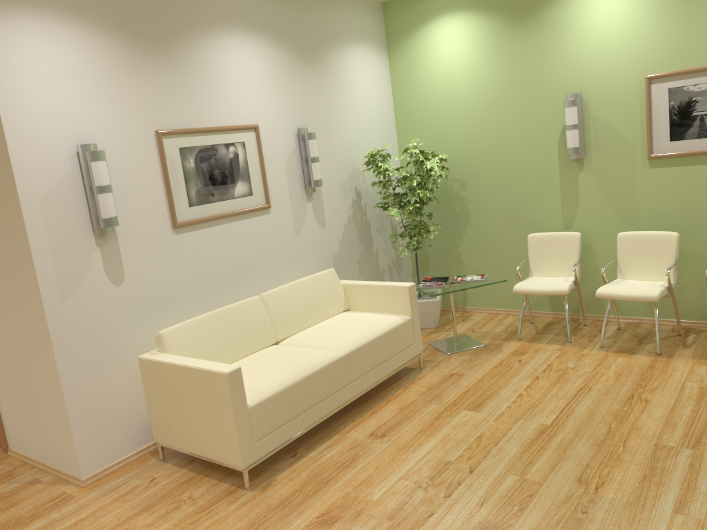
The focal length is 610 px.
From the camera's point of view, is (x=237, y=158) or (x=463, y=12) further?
(x=463, y=12)

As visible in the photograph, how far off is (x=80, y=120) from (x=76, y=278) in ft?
3.26

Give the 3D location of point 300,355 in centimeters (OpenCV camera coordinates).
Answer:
(-37, 63, 429)

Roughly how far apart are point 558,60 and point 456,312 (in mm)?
2730

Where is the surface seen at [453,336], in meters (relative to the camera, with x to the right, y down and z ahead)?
(0.93, 0.66, 5.64)

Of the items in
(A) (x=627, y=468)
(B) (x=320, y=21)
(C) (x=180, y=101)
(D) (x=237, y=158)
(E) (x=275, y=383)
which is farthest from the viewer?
(B) (x=320, y=21)

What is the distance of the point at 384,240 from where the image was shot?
21.5 feet

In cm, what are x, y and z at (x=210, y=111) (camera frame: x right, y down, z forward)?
(-109, -117, 466)

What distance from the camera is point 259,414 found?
3656mm

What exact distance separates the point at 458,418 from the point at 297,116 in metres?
2.94

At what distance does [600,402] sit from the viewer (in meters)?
4.15

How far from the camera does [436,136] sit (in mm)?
6419

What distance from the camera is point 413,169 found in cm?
668

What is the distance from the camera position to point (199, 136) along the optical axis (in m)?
4.58

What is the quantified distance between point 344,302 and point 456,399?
53.8 inches

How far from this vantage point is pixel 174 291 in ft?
14.5

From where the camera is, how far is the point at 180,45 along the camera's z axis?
14.6 ft

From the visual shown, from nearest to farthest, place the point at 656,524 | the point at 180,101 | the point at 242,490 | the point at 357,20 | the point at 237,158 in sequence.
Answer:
the point at 656,524, the point at 242,490, the point at 180,101, the point at 237,158, the point at 357,20

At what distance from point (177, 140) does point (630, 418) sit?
3.60m

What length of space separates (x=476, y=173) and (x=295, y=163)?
1950 mm

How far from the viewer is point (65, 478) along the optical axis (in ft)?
13.1

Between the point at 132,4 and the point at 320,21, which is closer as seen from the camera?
the point at 132,4

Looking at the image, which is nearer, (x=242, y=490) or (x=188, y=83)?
(x=242, y=490)
